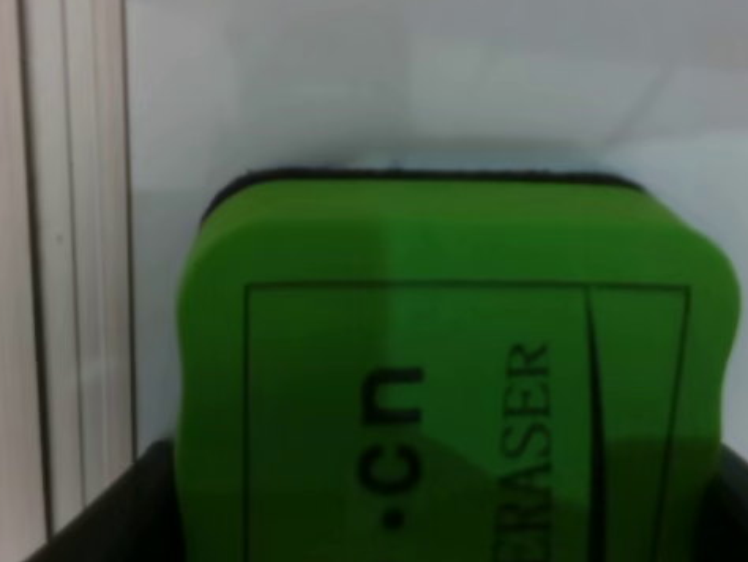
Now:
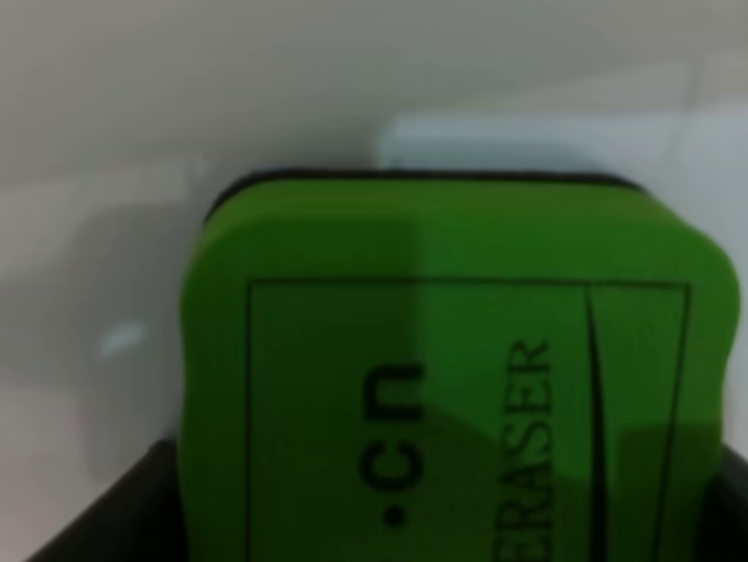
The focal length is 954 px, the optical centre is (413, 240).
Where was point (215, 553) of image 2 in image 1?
on the gripper
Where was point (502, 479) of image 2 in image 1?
moved
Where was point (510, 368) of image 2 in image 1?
moved
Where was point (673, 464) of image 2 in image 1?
on the gripper
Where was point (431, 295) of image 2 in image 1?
moved
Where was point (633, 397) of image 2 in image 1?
moved
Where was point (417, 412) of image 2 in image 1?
moved
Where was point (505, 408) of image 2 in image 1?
moved
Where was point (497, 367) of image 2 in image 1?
moved
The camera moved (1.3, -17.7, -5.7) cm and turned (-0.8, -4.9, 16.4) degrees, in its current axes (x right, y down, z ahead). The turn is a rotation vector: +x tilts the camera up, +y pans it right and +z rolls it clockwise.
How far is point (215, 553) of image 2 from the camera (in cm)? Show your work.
Match in image 1: it moves with the camera, so can't triangulate
Estimated depth ≈ 10.7 cm
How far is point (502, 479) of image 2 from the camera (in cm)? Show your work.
Match in image 1: it moved, so can't triangulate
Estimated depth ≈ 10.6 cm
